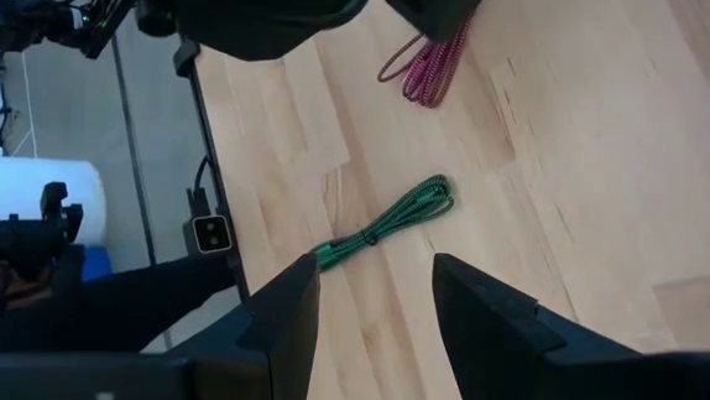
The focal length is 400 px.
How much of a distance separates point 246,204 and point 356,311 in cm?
19.1

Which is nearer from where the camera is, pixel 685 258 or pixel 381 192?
pixel 685 258

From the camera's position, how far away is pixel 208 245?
0.46 meters

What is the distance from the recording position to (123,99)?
8.332 feet

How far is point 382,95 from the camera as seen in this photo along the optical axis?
364 millimetres

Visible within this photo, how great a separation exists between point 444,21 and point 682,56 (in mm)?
162

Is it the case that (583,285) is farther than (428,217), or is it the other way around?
(428,217)

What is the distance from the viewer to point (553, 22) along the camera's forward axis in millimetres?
282

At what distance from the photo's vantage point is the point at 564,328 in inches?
2.61

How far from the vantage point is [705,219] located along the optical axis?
0.24 metres

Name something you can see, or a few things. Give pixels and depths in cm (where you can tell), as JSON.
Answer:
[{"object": "maroon cable", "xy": [427, 66]}, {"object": "wooden table", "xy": [569, 160], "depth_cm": 27.7}, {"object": "green cable", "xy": [386, 223]}]

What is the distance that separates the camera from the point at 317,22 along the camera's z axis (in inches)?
5.90

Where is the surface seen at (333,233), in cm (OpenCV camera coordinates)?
(-2.2, 3.3, 39.9)

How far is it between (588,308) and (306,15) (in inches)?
10.08

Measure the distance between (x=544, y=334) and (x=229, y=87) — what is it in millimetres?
497

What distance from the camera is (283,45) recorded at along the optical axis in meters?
0.16

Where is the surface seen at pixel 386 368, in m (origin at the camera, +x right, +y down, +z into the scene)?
(0.028, 0.152, 0.363)
